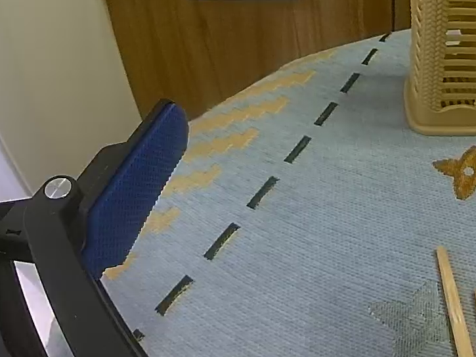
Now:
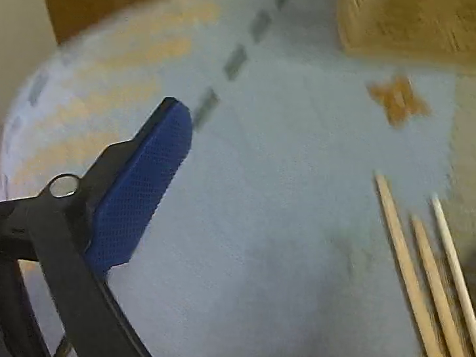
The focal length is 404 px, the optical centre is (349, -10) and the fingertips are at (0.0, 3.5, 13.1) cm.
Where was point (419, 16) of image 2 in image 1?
out of view
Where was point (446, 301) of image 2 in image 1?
out of view
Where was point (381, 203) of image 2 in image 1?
[439, 275]
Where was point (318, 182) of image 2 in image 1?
[374, 257]
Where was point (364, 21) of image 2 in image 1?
[424, 94]
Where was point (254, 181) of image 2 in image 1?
[307, 256]
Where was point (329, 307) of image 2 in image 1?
out of view
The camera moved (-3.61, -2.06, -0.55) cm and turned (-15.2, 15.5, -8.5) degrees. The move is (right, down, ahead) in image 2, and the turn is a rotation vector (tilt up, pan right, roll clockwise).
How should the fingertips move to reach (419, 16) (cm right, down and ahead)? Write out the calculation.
In image 1: out of view, so can't triangulate
Estimated depth ≈ 25.8 cm
Right of the camera = (x − centre x) × depth ÷ focal length = (419 − 349) × 25.8 ÷ 404 = 4.5 cm
Down from the camera = (y − centre y) × depth ÷ focal length = (16 − (-10)) × 25.8 ÷ 404 = 1.7 cm
From the fingertips = (right, down, depth) − fingertips = (4.5, 1.7, 25.8) − (0.0, 3.5, 13.1) = (4.5, -1.8, 12.7) cm
If I closed now, would that point be between the fingertips? no
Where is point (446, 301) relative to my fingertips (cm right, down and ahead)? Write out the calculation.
In image 1: out of view, so can't triangulate
Estimated depth ≈ 14.9 cm
Right of the camera ≈ 4.7 cm
Down from the camera ≈ 15.1 cm
From the fingertips = (right, down, depth) − fingertips = (4.7, 15.1, 14.9) − (0.0, 3.5, 13.1) = (4.7, 11.6, 1.8) cm
If I closed now, would that point be between the fingertips? no
